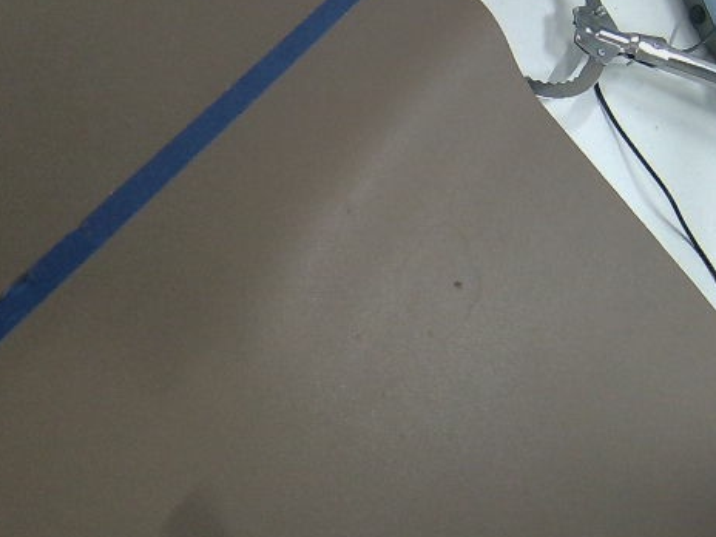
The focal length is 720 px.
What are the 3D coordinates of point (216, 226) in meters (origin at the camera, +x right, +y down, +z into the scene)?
(-0.051, -0.015, 0.258)

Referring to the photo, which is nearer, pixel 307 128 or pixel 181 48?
pixel 181 48

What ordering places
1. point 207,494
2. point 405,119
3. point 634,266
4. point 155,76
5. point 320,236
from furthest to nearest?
point 634,266 > point 405,119 > point 320,236 > point 155,76 > point 207,494

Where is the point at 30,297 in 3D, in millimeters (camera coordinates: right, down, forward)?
(-102, 9, 220)

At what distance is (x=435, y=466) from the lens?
285 mm

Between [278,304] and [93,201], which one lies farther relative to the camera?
[278,304]

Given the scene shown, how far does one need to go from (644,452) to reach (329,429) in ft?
0.561

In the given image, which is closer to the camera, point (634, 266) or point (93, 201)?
point (93, 201)

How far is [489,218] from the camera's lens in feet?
1.082

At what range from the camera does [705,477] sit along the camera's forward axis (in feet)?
1.202

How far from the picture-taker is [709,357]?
1.278 feet

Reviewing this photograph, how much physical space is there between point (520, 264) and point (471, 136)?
2.50 inches

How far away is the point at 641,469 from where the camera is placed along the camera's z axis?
0.344 metres

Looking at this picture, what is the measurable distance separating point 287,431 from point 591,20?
428 mm

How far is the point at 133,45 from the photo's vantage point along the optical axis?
0.842ft

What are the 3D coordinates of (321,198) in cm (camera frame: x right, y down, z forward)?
(-1.4, -2.8, 28.4)

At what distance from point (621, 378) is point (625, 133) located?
0.941ft

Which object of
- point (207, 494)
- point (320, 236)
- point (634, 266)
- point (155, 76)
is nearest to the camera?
point (207, 494)

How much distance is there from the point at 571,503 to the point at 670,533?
2.55 inches

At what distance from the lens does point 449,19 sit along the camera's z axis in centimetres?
34.3

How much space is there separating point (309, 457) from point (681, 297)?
236 millimetres

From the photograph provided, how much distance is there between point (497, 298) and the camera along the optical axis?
32.1 centimetres

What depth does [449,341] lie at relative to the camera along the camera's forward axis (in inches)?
11.89
